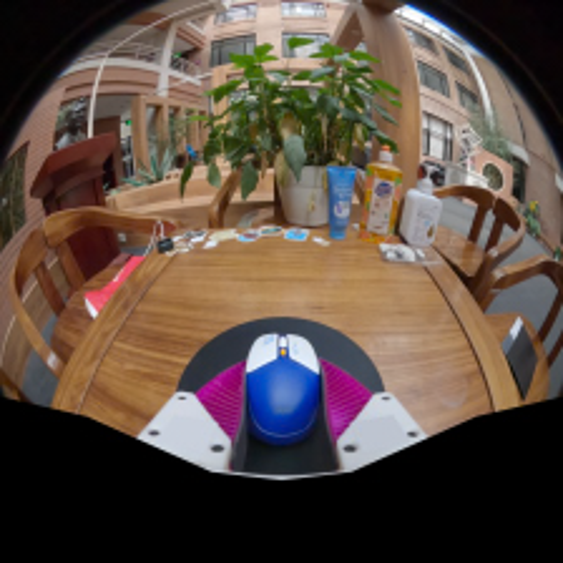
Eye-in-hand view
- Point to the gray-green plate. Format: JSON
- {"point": null}
- At which pixel can you see a large potted plant, and how far away, in meters? Format: JSON
- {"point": [302, 114], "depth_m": 0.724}
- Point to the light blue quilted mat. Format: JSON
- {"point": null}
- Along the viewing direction, how far away is the yellow bottle near (x=383, y=194) (meters)? Format: JSON
- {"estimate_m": 0.389}
